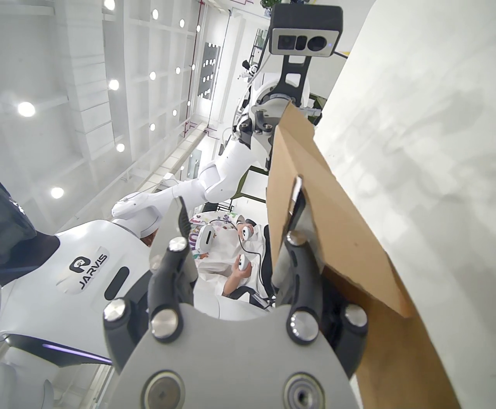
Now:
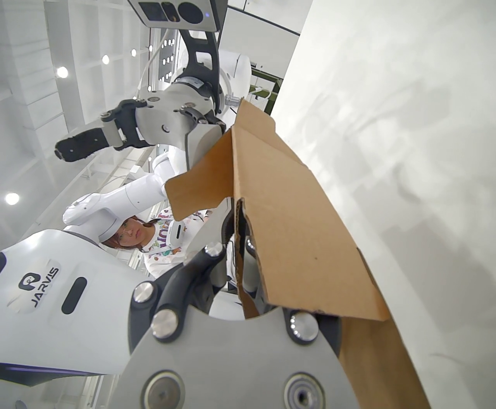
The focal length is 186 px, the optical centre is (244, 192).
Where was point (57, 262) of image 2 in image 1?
[107, 250]
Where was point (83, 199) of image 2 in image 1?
[133, 196]
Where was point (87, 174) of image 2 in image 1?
[126, 177]
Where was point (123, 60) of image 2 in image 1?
[167, 76]
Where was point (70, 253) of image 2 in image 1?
[118, 243]
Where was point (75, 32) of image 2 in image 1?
[128, 49]
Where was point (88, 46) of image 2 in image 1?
[138, 63]
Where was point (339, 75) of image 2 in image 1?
[391, 92]
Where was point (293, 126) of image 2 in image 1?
[337, 141]
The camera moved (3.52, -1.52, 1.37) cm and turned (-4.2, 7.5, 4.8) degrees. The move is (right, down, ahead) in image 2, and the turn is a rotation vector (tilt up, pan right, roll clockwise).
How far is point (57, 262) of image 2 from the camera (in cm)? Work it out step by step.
In image 1: (107, 250)
Lens distortion: too large to triangulate
Depth: about 32.7 cm
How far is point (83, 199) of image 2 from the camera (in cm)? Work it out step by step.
In image 1: (133, 196)
Lens distortion: too large to triangulate
Depth: about 49.7 cm
